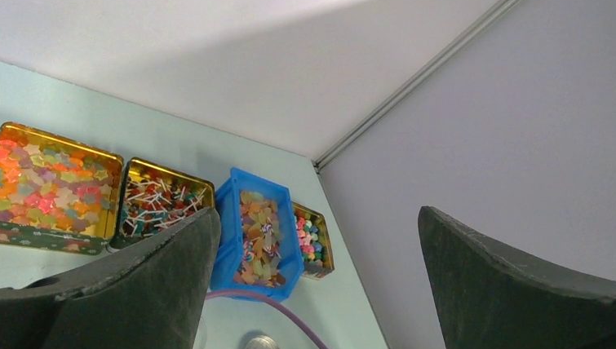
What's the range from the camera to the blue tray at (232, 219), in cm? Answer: about 66.3 cm
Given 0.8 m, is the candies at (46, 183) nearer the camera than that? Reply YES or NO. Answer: YES
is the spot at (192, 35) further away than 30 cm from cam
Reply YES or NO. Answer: YES
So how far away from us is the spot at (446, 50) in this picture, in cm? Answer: about 99.4 cm
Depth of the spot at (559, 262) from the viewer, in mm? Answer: about 749 mm
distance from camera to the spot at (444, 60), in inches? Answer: about 39.5 in
